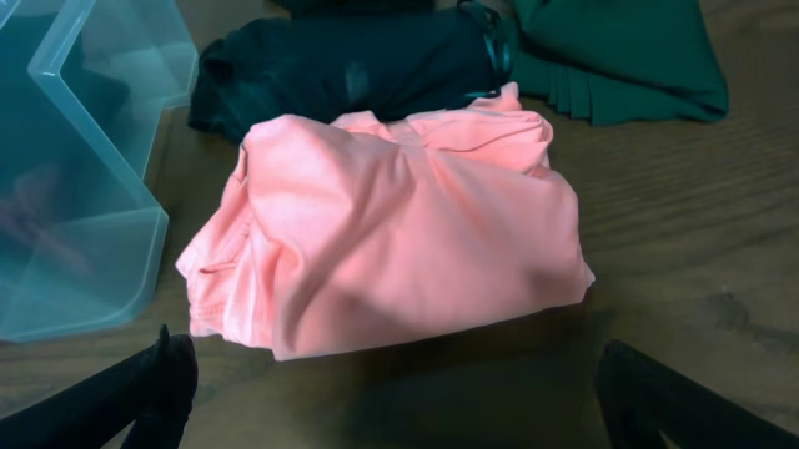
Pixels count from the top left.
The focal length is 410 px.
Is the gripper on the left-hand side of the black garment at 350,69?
no
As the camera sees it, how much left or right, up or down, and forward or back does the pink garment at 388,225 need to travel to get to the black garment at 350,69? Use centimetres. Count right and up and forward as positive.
-2.5, +9.3, +9.7
